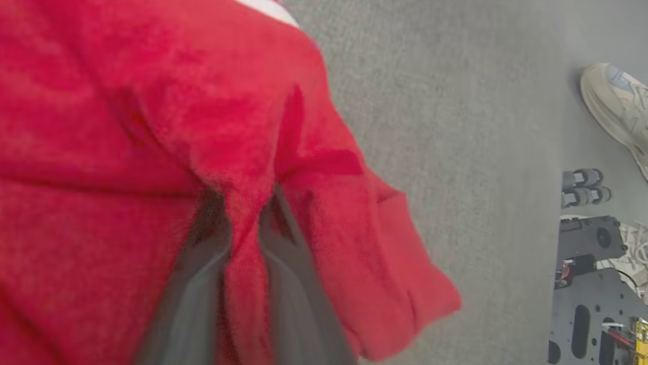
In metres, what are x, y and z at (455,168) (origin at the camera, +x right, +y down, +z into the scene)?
(0.060, -0.007, 0.179)

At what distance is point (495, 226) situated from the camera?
18.5 centimetres

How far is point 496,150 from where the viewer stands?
19.6cm

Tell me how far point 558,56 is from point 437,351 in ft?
0.66

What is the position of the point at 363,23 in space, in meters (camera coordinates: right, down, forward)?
(0.018, -0.075, 0.173)

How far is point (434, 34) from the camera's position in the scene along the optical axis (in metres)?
0.19

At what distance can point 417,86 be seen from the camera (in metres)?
0.18

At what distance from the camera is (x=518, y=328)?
0.588 ft

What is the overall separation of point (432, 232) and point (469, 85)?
83mm

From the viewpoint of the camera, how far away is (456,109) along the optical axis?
18.8 centimetres

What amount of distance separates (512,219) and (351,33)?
0.387 feet

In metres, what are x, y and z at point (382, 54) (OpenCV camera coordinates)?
(0.027, -0.060, 0.174)

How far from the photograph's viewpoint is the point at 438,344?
0.15 meters

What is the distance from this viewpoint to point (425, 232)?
0.16 m

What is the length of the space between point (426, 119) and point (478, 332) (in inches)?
3.70

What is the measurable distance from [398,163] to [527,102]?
10.4 centimetres

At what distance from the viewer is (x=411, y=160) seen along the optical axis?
167 millimetres

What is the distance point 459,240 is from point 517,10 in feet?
0.52
